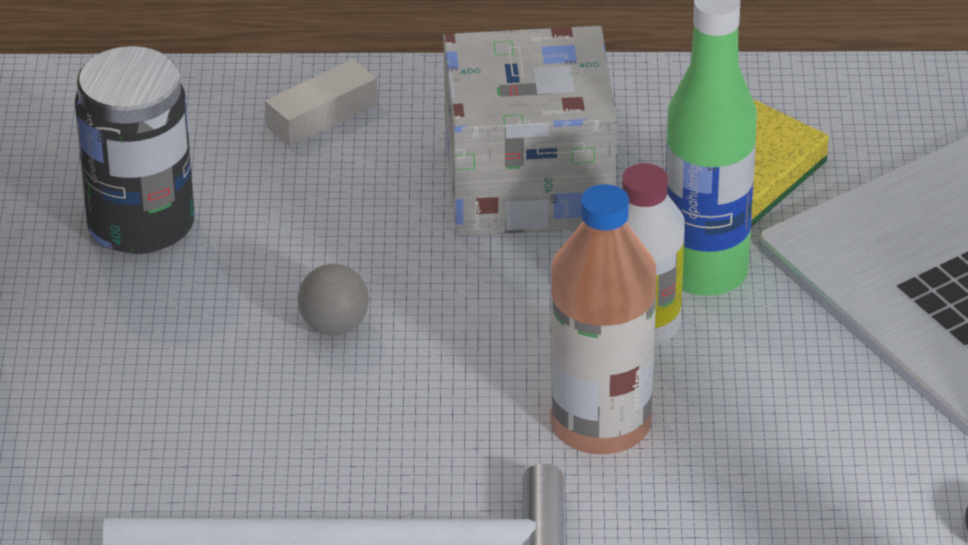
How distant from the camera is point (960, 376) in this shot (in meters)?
2.46

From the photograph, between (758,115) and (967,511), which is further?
(758,115)

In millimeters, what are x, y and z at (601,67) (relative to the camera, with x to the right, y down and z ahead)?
(82, -143, 2574)

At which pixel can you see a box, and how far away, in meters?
(527,127), 2.529 meters

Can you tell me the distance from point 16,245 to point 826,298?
568 mm

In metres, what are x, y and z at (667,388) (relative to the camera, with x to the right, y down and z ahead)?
(0.123, 0.078, 2.471)

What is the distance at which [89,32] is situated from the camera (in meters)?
4.14

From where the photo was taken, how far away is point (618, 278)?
7.658 feet

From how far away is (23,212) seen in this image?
8.573 ft

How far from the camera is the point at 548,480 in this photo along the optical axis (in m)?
2.37

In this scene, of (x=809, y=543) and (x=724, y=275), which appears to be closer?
(x=809, y=543)

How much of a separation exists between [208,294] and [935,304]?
19.66 inches

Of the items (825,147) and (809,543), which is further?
(825,147)

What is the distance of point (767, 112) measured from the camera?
8.703ft

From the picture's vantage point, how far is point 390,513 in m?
2.38

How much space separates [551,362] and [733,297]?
189 mm

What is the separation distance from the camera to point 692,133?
2452mm

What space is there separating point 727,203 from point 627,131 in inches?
8.08

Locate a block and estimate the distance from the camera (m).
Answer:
[321,102], 2.666 m
